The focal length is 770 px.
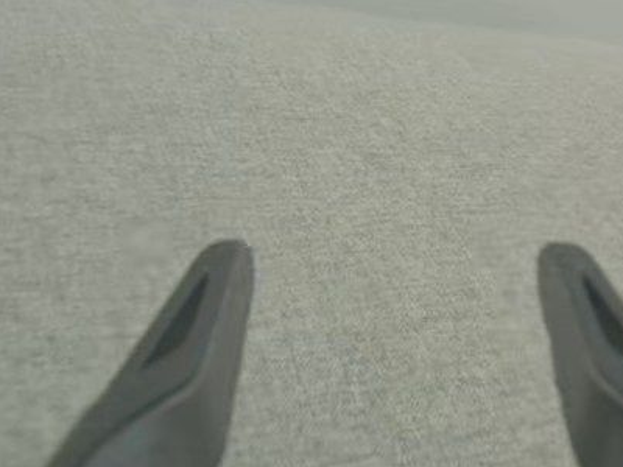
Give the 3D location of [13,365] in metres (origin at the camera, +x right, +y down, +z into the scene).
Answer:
(-0.055, 0.024, 0.150)

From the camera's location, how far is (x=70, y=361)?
6.04 inches

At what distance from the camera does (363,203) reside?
21.1cm

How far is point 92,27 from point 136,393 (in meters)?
0.206

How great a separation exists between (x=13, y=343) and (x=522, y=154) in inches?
6.70

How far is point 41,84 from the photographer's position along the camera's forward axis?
0.736 ft

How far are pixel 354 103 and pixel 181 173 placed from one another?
77 mm

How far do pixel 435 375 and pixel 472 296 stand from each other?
0.099 ft

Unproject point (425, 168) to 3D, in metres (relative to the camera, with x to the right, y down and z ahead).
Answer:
(0.036, -0.020, 0.234)

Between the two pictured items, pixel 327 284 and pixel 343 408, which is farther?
pixel 327 284

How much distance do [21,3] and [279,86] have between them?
90mm

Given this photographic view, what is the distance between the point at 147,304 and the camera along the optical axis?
168 millimetres

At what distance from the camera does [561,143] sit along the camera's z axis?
26.8 centimetres

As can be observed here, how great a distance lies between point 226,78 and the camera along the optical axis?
25.1 cm

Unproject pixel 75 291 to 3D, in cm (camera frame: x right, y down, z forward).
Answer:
(-4.8, 1.2, 16.6)

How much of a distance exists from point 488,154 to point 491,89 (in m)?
0.056

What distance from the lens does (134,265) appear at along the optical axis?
0.176 metres

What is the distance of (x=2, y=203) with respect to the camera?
0.182 metres

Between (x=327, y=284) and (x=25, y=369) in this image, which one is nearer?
(x=25, y=369)

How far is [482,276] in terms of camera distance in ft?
0.650
